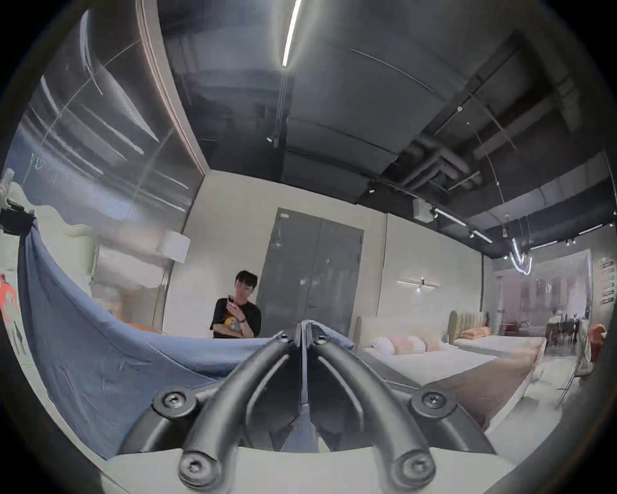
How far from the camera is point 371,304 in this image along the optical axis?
2.73m

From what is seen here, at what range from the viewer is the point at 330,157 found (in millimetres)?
2118

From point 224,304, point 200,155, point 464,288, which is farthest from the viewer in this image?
point 464,288

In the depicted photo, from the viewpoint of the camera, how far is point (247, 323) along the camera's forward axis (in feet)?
4.36

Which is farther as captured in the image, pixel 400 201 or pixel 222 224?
pixel 400 201

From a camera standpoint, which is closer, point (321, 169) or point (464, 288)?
point (321, 169)

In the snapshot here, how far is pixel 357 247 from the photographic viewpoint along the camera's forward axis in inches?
113.22

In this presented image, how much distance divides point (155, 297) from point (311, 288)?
7.263 feet

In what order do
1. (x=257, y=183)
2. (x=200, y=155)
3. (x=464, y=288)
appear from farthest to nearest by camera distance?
(x=464, y=288) > (x=257, y=183) > (x=200, y=155)

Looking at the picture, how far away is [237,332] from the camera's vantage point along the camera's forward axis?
1344 millimetres

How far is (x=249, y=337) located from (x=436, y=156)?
11.259 feet

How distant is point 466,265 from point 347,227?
332.8 centimetres

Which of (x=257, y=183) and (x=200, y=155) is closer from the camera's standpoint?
(x=200, y=155)

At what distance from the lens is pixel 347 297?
8.786ft

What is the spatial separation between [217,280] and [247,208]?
1154mm

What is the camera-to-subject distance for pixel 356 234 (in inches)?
115.08

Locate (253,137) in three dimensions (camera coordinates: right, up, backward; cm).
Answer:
(-103.9, 207.3, -294.4)

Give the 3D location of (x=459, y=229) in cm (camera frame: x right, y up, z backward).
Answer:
(336.6, 40.7, -315.9)

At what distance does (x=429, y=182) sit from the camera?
3265 millimetres

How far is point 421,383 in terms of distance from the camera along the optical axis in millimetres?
1085

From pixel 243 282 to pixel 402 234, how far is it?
112.14 inches

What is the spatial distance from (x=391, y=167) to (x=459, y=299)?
326.9cm

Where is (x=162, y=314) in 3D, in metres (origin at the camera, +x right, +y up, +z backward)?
(-2.118, -0.957, -1.990)
